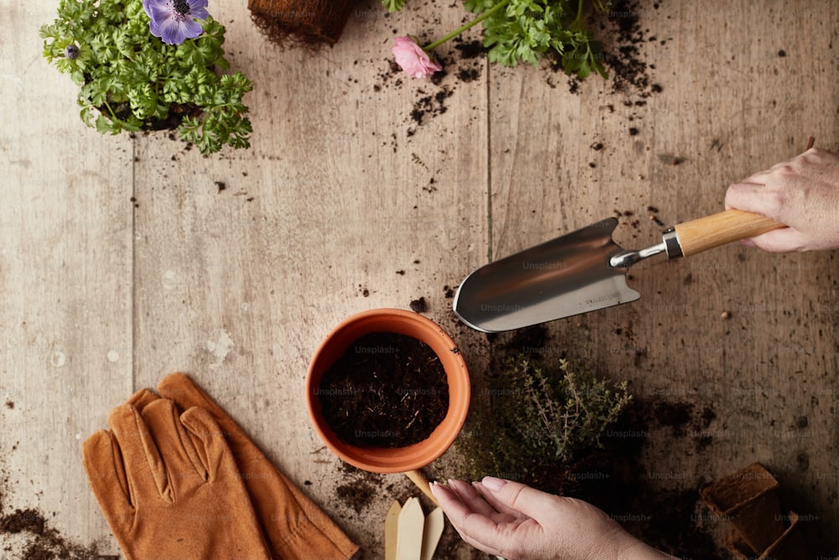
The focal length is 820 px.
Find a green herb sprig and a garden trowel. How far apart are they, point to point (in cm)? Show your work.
Green herb sprig: pixel (536, 421), depth: about 68.2 cm
Garden trowel: pixel (582, 270), depth: about 67.1 cm
Difference across the image: about 13.1 cm
Depth difference = 68.2 - 67.1 = 1.1 cm
Distance = sqrt(difference across the image^2 + depth difference^2) = sqrt(13.1^2 + 1.1^2) = 13.1 cm
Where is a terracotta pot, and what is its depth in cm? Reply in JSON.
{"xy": [449, 366], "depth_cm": 67.7}
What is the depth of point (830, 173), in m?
0.617
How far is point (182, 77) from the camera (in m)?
0.660
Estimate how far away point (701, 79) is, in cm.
72.8
